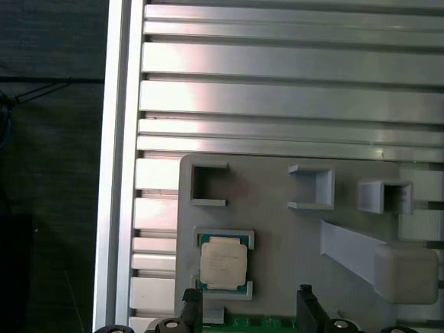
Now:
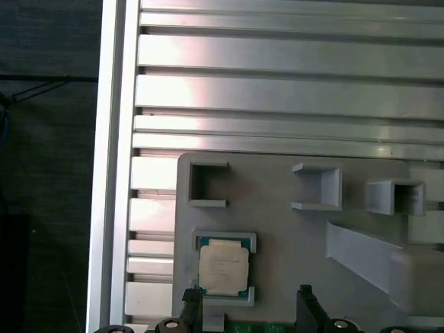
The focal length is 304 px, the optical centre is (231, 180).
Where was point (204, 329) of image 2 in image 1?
[204, 322]
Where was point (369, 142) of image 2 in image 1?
[362, 144]
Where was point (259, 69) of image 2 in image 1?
[257, 75]
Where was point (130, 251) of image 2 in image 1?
[135, 248]
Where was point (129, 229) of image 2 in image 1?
[133, 227]
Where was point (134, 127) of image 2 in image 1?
[138, 130]
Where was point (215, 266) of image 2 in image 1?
[216, 262]
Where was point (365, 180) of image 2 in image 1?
[357, 180]
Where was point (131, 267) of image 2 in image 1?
[135, 264]
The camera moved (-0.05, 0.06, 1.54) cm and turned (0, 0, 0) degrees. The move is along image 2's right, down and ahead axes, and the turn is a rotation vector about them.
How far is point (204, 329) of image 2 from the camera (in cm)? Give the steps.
In image 1: (204, 322)
Lens distortion: small
With the camera's turn undone = (204, 322) rotated by (0, 0, 0) degrees = (204, 322)
Shift in y = 322 - 329 = -7 px, too small to triangulate
Estimated depth ≈ 25.4 cm
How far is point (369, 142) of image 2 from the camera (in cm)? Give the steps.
In image 1: (362, 144)
Lens distortion: small
With the camera's turn undone = (362, 144) rotated by (0, 0, 0) degrees = (362, 144)
Shift in x = 362 - 369 = -7 px, too small to triangulate
Estimated depth ≈ 28.9 cm
